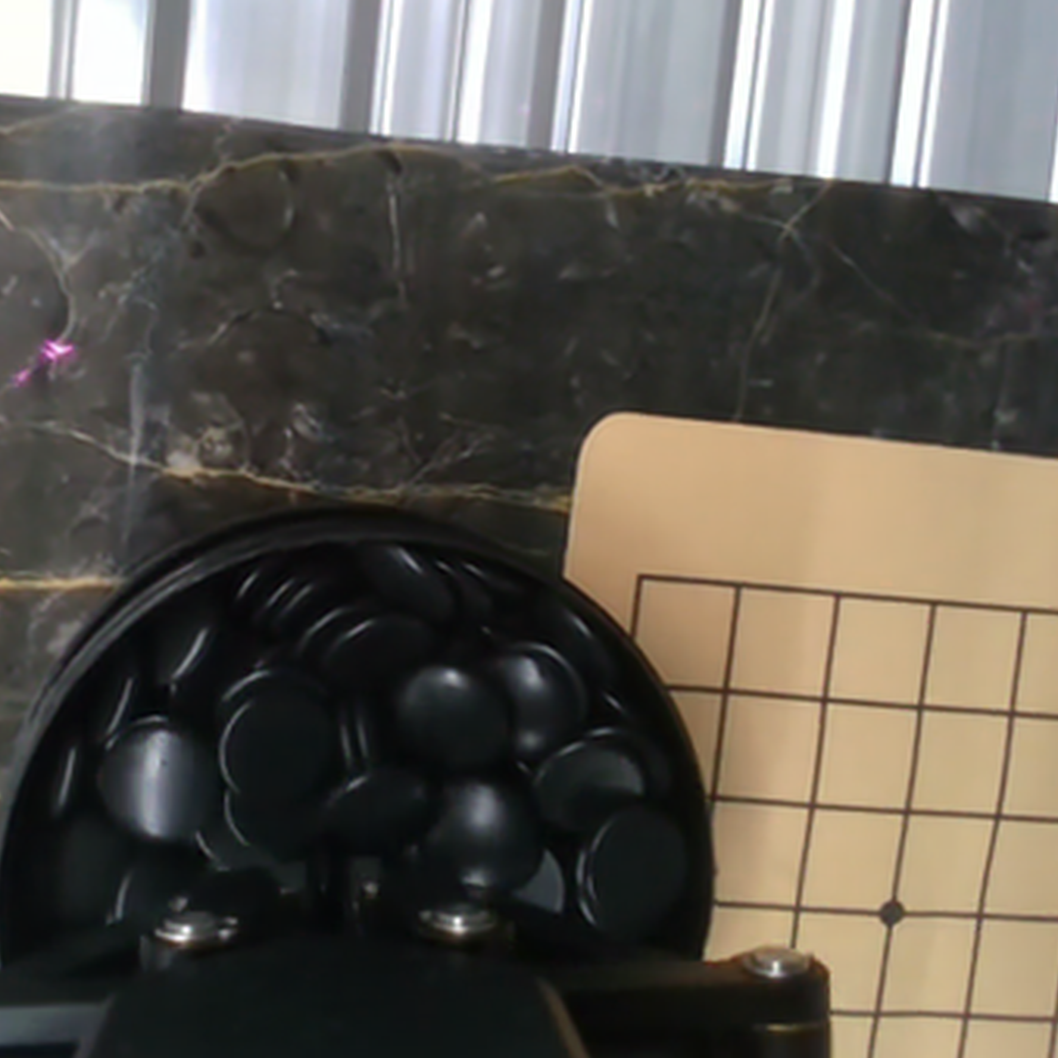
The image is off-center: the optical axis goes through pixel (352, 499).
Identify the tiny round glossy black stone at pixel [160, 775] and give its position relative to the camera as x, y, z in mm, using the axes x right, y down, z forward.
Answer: (-34, 49, 251)
